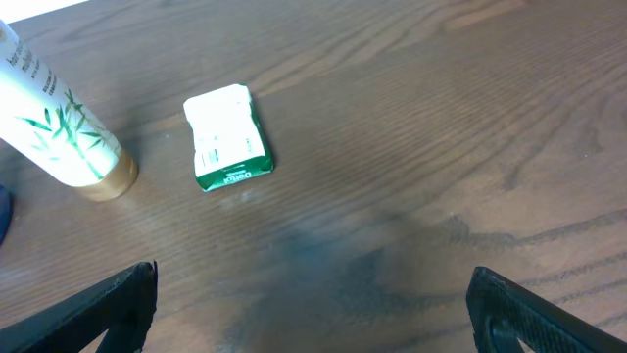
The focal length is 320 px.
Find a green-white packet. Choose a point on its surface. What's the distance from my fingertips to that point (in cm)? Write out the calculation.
Where the fingertips would meet: pixel (310, 292), depth ~ 9.5 cm
Green-white packet: pixel (231, 157), depth ~ 23.4 cm
Forward = object depth - fingertip depth = 23.4 - 9.5 = 13.9 cm
Right of the fingertips ~ -5.8 cm
Down from the fingertips ~ -4.8 cm
Straight-line distance = sqrt(forward**2 + right**2 + down**2) = sqrt(13.9**2 + (-5.8)**2 + (-4.8)**2) = 15.8 cm
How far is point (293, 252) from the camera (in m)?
0.214
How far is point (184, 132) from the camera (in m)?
0.292
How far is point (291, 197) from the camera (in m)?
0.239
